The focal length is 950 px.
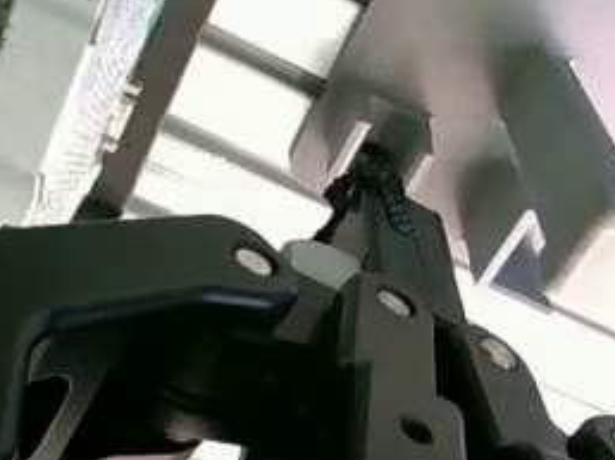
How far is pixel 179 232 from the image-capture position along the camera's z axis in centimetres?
11.5

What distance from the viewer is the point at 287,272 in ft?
0.389

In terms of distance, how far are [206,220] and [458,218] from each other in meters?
0.277

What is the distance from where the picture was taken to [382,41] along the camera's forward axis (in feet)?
1.163

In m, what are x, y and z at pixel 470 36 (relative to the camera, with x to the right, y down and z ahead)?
(0.060, -0.070, 0.352)

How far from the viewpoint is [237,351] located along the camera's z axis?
110mm

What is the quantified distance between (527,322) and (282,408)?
0.319 metres

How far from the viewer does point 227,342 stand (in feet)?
0.360

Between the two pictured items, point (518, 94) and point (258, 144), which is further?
point (258, 144)

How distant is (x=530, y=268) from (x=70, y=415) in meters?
0.303

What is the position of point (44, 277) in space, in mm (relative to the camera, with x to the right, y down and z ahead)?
(-27, 5, 96)

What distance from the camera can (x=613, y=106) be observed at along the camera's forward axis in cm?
36.1

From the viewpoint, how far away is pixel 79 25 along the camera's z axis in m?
0.187

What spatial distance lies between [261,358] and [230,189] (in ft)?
0.928

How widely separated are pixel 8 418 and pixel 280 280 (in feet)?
0.147

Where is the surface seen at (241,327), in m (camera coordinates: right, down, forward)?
(-0.008, 0.012, 0.111)

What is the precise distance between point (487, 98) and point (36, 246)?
0.284 metres

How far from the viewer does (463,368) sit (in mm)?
123

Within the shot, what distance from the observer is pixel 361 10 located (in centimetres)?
35.4
